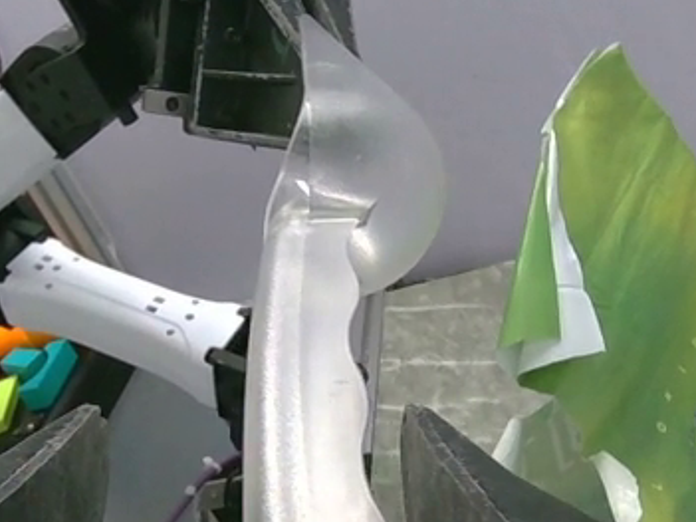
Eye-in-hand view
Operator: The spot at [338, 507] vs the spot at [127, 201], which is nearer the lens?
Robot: The spot at [338, 507]
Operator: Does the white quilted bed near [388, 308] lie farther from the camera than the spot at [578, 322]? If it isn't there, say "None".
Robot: None
